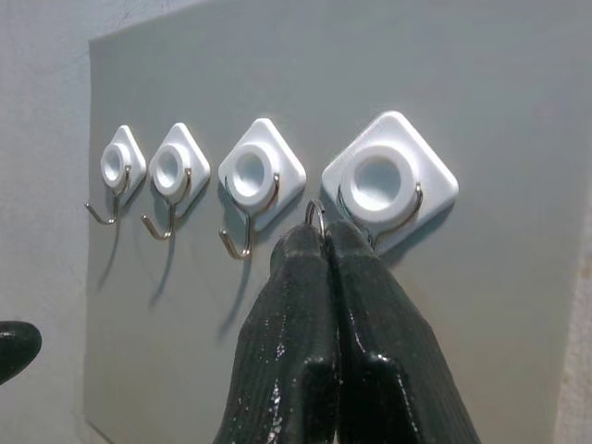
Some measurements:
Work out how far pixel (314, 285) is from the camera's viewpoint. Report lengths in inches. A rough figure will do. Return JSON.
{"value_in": 3}
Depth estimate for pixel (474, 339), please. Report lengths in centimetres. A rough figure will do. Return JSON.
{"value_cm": 11}
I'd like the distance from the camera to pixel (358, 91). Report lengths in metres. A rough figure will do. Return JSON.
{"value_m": 0.14}
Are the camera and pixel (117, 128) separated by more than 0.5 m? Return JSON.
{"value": false}
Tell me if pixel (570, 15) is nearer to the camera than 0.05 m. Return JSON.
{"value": false}
